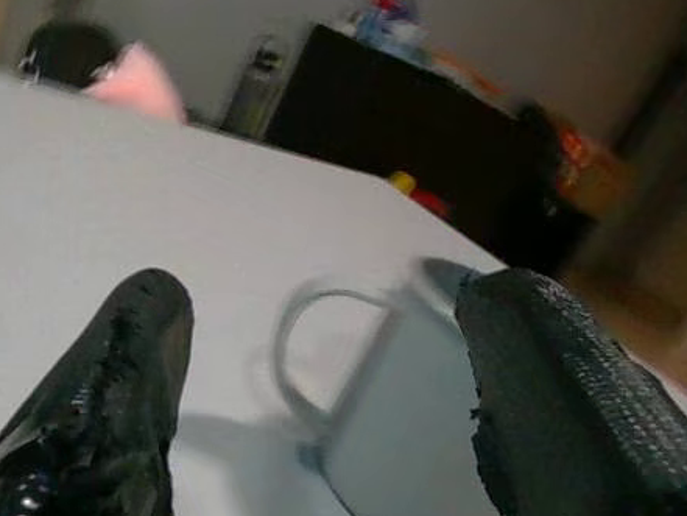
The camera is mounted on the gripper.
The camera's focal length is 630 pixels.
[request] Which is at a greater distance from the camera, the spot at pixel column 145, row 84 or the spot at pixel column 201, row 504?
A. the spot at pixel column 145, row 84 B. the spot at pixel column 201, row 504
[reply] A.
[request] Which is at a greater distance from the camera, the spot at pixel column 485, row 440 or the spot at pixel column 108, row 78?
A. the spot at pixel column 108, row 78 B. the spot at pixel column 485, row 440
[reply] A.
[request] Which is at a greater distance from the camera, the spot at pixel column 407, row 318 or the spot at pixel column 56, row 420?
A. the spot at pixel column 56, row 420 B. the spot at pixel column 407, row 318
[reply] B.
